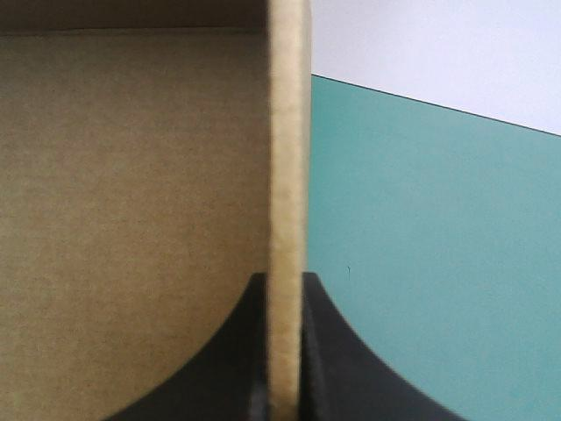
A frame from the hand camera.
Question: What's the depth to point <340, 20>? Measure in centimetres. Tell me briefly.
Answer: Seen from the camera, point <340, 20> lies at a depth of 54.6 centimetres.

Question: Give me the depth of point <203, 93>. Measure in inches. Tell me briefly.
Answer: Along the camera's viewing axis, point <203, 93> is 6.4 inches out.

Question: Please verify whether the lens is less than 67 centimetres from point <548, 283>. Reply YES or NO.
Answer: YES.

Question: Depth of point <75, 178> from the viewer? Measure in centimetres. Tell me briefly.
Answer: The range from the camera to point <75, 178> is 16.6 centimetres.

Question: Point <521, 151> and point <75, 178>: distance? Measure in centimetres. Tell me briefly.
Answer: Going straight from point <521, 151> to point <75, 178> covers 44.1 centimetres.

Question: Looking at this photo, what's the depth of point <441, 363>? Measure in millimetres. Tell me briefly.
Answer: The camera is separated from point <441, 363> by 378 millimetres.

